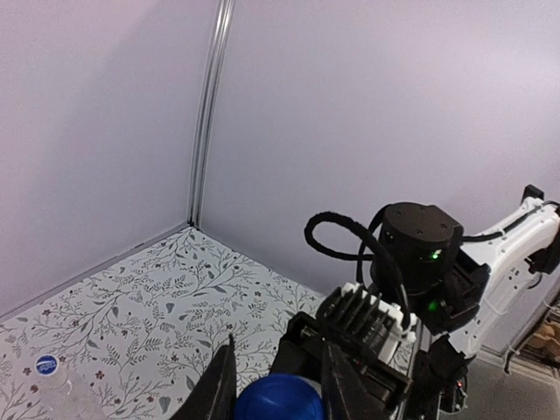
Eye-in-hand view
Distance of the point at (82, 213) from the lens?
a. 297 millimeters b. 558 millimeters c. 1048 millimeters
b
What is the true 3D distance from the solid blue cap near (281, 399) to the point at (321, 60)?
a. 673 millimeters b. 318 millimeters c. 1425 millimeters d. 3018 millimeters
a
Looking at this photo, would you say the solid blue cap near (281, 399) is nearer to the camera than the point at (468, 163)?
a. No b. Yes
b
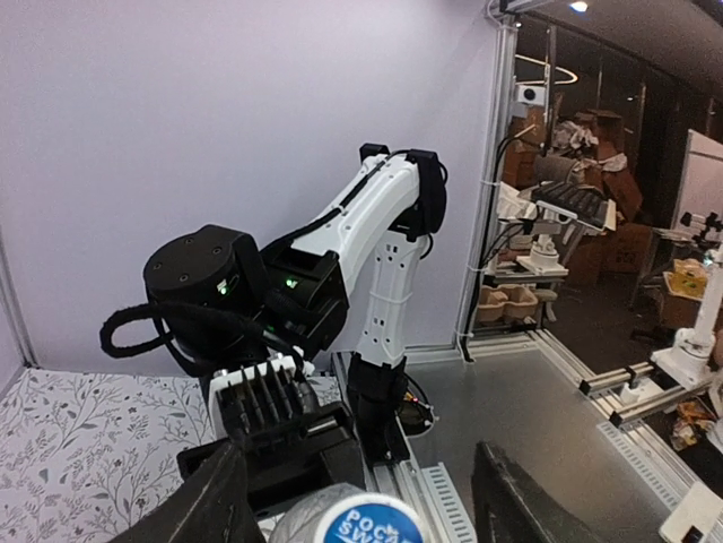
Distance of the cap near (367, 522) from the lens?
a. 233 millimeters b. 134 millimeters c. 77 millimeters
c
What is the true 3D distance from the cap near (367, 522) to the point at (138, 503)?
a. 530 millimeters b. 139 millimeters c. 1036 millimeters d. 272 millimeters
a
Looking at this photo, would you say the point at (138, 503) is nearer to the camera than the point at (395, 458)?
a. No b. Yes
b
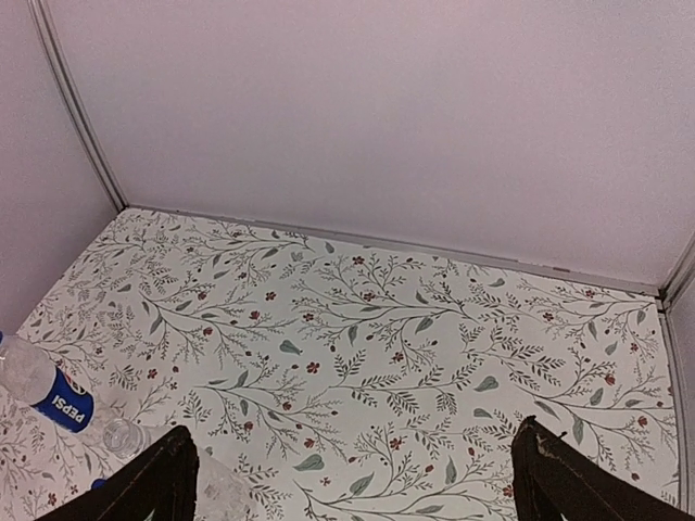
Distance of the point at (432, 341) from the lens?
a. 462 millimeters b. 657 millimeters c. 934 millimeters
a
What is the true 3D distance from the labelled bottle near (49, 391) to the point at (353, 132)?
a. 502 millimeters b. 306 millimeters
a
Looking at this photo, would you say the point at (629, 353) is nearer to the camera than the labelled bottle near (49, 391)?
a. No b. Yes
a
